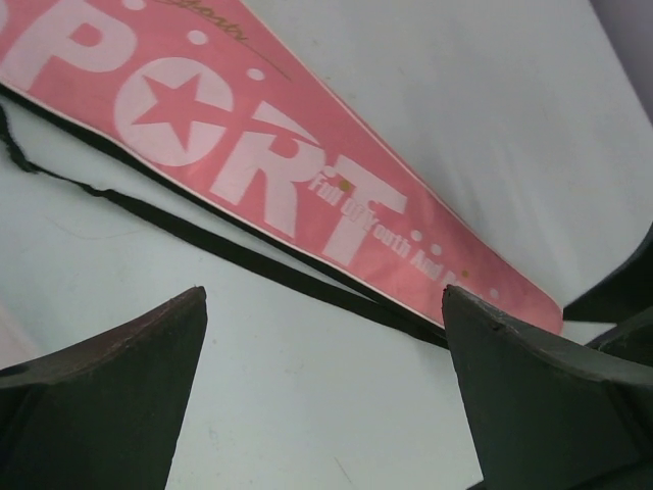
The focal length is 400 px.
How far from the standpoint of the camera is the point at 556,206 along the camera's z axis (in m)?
0.52

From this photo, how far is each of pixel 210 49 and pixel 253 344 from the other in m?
0.28

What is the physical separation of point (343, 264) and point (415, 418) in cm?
16.1

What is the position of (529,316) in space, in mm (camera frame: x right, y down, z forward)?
(213, 76, 417)

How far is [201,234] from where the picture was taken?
0.36 m

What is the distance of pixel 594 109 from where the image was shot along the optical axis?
2.024 ft

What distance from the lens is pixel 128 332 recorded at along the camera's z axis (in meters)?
0.10

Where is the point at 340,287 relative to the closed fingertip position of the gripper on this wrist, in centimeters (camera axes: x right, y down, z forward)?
(1.4, 2.3, 23.7)

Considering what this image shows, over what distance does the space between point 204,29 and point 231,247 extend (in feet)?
0.70

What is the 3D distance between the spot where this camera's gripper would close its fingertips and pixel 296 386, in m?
0.23

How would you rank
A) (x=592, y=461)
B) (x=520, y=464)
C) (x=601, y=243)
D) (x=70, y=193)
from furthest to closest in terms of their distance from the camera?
(x=601, y=243)
(x=70, y=193)
(x=520, y=464)
(x=592, y=461)

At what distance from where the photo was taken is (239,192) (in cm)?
36.2

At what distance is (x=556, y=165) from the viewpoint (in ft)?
1.79

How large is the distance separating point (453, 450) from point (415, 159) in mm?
310

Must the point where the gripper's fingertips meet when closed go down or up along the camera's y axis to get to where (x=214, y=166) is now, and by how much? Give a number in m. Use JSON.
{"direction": "up", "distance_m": 0.088}

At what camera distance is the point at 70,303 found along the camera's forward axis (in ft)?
1.01

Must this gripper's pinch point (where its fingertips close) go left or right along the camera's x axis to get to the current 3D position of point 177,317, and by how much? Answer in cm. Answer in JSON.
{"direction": "left", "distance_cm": 4.3}

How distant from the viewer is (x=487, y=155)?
19.94 inches

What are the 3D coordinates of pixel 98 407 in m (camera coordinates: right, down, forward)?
(-0.045, 0.032, 0.078)

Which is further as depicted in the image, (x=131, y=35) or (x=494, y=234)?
(x=494, y=234)

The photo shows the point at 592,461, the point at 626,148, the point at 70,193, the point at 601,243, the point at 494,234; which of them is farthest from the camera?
the point at 626,148

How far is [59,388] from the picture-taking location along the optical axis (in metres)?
0.07

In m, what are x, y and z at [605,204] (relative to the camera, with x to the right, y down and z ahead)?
(0.393, -0.057, 0.556)

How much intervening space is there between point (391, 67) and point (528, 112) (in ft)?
0.71

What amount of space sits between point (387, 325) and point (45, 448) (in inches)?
13.60

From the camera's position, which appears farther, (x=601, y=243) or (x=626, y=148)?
(x=626, y=148)

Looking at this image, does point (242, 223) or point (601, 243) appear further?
point (601, 243)
